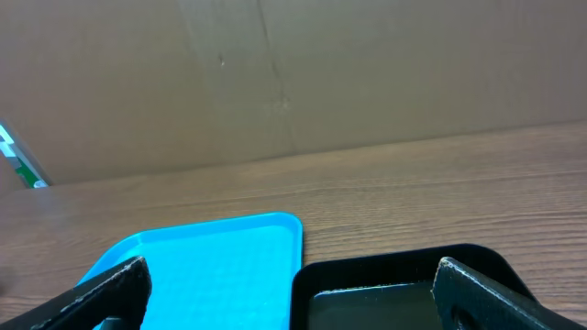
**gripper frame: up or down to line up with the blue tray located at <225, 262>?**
down

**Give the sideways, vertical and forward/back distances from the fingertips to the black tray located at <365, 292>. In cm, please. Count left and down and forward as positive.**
[-7.4, +17.0, +14.5]

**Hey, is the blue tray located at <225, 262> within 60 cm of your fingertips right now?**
Yep.

